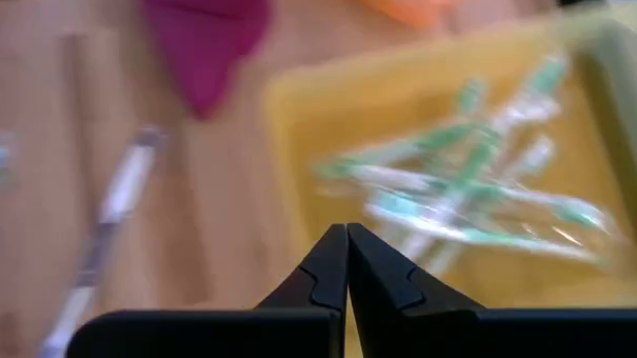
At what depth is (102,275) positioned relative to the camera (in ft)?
0.815

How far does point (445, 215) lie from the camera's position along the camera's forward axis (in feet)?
0.742

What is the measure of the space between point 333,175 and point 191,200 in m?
0.109

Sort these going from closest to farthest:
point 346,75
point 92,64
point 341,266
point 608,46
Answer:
point 341,266 < point 346,75 < point 608,46 < point 92,64

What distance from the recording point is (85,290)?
245mm

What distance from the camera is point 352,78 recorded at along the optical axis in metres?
0.214

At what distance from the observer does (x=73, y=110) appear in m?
0.264

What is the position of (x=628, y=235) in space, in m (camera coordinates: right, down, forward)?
(0.227, 0.041, 0.247)

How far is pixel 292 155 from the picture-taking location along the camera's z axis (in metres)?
0.260

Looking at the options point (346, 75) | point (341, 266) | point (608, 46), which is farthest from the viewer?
point (608, 46)

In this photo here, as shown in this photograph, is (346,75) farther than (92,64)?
No

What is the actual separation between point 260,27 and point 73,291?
24.2 centimetres

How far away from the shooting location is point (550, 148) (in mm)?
253

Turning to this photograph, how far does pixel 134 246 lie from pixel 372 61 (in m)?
0.213

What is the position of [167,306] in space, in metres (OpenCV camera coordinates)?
(-0.109, 0.093, 0.246)

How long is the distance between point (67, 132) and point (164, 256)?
0.125 m

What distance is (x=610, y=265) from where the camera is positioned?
0.808 ft

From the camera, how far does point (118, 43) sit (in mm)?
271

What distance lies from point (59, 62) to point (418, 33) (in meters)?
0.290

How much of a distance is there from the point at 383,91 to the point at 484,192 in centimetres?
9.8

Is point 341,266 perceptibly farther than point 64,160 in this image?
No

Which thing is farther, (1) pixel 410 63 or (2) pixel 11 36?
(2) pixel 11 36

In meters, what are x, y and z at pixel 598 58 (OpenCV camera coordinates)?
(0.208, -0.090, 0.250)
